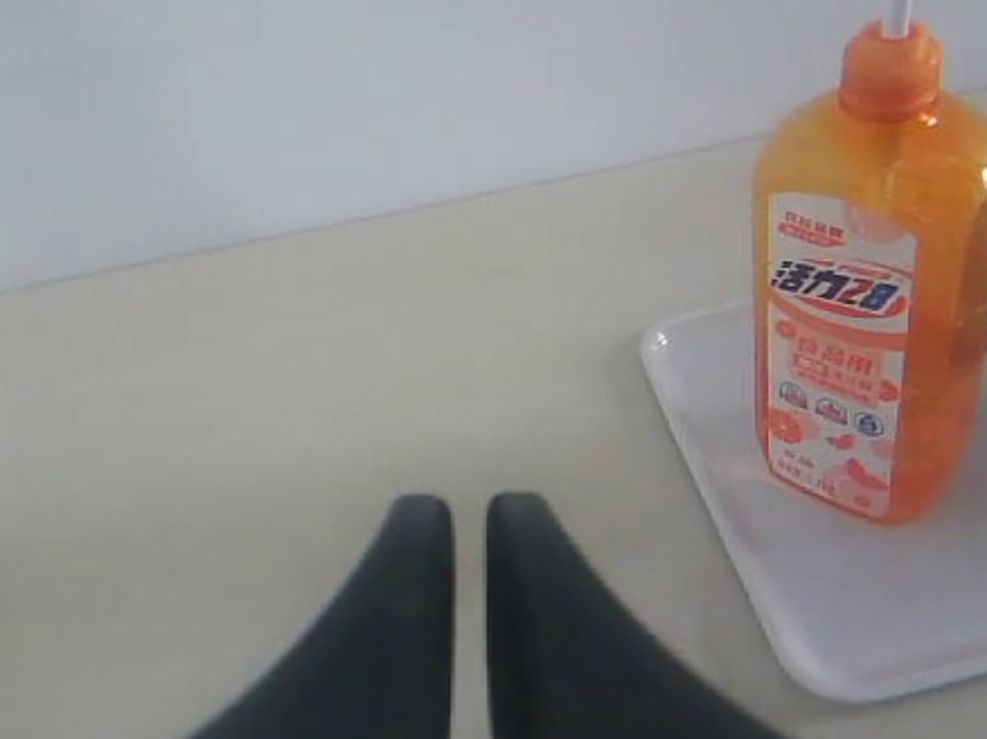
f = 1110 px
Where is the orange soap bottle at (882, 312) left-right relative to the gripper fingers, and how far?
Right: 16.4 centimetres.
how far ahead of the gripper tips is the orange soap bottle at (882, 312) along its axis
32.1 centimetres.
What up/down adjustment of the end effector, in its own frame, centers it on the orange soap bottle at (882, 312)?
Down: 8.3 centimetres.
